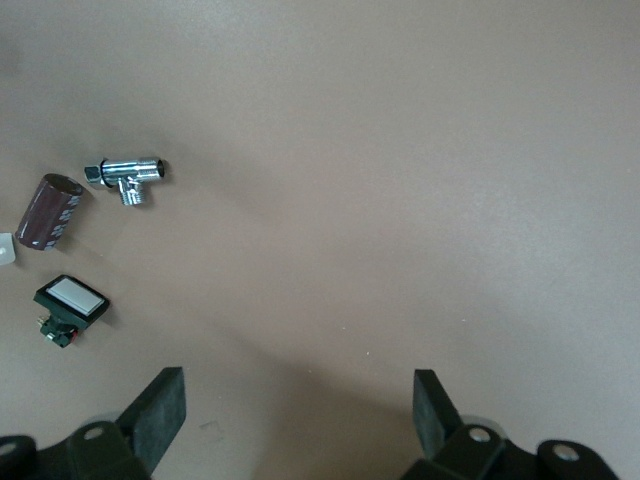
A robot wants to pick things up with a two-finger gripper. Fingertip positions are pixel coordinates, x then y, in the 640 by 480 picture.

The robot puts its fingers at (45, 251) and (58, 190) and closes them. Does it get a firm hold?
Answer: No

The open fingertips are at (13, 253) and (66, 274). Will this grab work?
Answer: No

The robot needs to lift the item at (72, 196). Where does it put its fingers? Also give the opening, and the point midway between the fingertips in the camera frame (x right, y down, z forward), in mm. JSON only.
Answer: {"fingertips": [[30, 195], [82, 226]], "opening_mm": 49, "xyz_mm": [-230, -29, 332]}

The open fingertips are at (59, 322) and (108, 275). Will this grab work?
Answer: Yes

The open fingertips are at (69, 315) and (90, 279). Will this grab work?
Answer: Yes

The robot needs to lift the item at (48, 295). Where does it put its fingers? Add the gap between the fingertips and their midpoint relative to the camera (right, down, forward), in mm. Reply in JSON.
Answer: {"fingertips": [[53, 265], [108, 325]], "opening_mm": 72, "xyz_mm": [-221, 48, 352]}

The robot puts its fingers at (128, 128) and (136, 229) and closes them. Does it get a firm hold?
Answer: Yes

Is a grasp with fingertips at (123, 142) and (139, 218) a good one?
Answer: Yes

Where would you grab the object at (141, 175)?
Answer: [[126, 144], [134, 214]]

